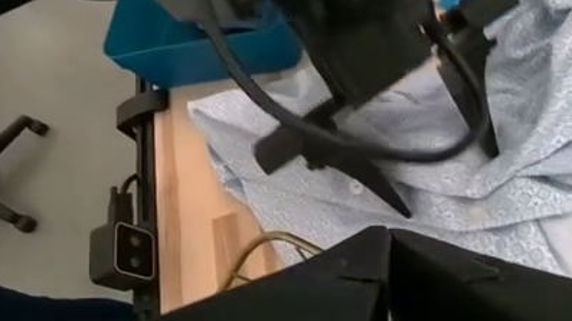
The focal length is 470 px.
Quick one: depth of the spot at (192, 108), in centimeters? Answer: 39.5
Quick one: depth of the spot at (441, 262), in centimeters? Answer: 7.3
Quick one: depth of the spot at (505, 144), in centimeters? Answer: 27.8
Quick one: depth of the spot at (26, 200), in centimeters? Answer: 175.9
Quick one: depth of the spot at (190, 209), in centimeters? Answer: 43.7
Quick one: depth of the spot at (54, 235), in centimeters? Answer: 164.2
